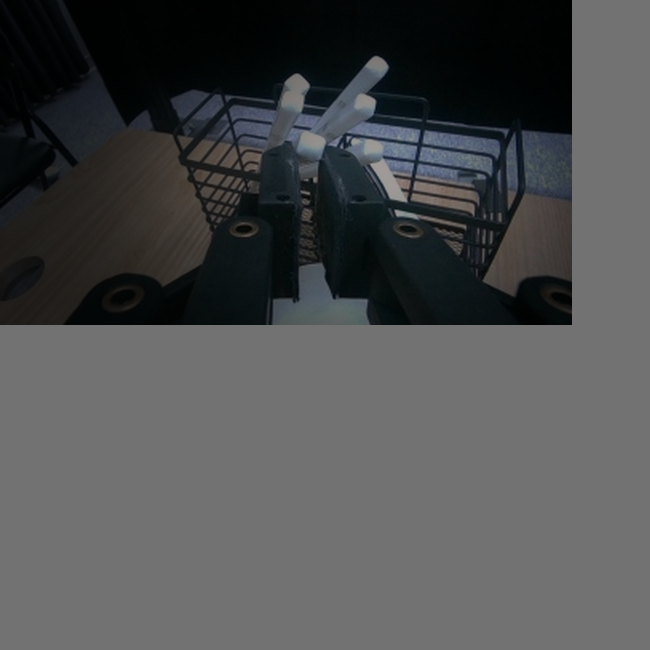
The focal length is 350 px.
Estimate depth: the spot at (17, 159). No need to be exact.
0.83 m.
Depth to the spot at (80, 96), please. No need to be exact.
2.03 m.
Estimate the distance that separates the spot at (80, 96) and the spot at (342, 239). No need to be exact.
2.36 m.
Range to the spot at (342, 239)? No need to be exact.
0.08 m.
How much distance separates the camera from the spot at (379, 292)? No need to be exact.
0.08 m.
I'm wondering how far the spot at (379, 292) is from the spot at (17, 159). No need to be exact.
1.02 m.
